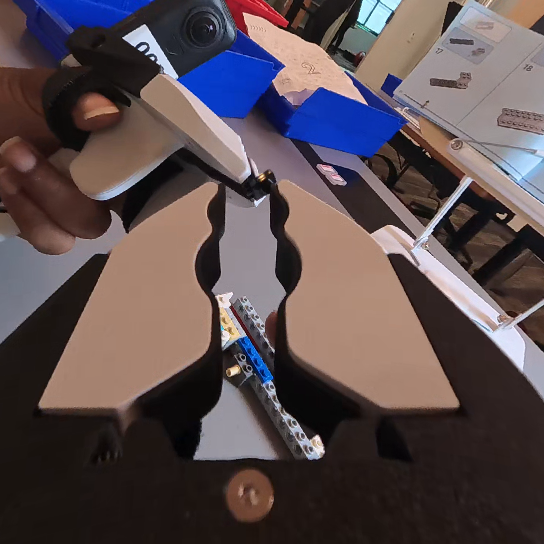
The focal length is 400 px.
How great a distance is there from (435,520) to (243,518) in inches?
0.90

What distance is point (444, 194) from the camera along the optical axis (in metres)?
1.851

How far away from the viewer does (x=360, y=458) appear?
0.203ft

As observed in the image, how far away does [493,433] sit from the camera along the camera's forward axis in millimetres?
66

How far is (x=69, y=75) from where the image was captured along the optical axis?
0.146 meters

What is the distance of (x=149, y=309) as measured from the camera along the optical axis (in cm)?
8.1

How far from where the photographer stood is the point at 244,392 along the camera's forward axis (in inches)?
10.67

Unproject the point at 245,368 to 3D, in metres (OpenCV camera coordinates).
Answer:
(-0.018, 0.058, 0.267)

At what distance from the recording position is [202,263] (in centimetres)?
9.4

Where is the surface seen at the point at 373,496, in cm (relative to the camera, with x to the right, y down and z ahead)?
(1.2, 2.7, 5.5)

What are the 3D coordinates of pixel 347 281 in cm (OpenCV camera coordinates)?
(1.6, 0.1, 8.9)

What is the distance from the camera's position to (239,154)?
0.452 feet

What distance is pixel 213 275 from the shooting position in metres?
0.105
